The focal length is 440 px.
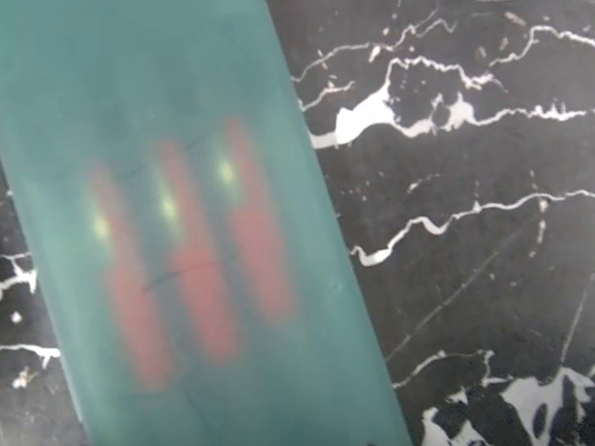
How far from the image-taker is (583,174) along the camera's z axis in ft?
0.53

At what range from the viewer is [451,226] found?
14.4 centimetres

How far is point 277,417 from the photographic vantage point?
95 millimetres

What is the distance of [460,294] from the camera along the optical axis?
0.470 ft

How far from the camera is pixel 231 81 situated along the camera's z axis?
0.333 ft

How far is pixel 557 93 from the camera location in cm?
16.2

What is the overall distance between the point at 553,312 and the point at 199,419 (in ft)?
0.39

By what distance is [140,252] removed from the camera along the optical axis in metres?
0.09

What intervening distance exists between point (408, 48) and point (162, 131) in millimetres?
88

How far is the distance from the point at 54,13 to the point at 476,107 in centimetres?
12.6

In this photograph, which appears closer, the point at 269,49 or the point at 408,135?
the point at 269,49

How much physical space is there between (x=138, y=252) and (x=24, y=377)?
47 mm

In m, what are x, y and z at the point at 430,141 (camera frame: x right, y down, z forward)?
(0.039, -0.024, 0.144)

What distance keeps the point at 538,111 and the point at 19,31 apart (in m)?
0.15

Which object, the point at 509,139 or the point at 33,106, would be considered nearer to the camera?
the point at 33,106

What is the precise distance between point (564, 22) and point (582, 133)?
3.6 centimetres

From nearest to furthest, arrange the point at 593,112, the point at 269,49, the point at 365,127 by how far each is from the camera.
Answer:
1. the point at 269,49
2. the point at 365,127
3. the point at 593,112

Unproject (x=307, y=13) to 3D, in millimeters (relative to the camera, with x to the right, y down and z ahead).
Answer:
(2, -59, 133)

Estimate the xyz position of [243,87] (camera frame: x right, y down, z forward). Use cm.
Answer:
(-1.4, -3.0, 10.3)

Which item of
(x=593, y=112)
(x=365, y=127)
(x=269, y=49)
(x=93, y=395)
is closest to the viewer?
(x=93, y=395)

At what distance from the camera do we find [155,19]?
96mm

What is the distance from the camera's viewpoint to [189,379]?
8.9cm

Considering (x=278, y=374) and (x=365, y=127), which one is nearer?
(x=278, y=374)
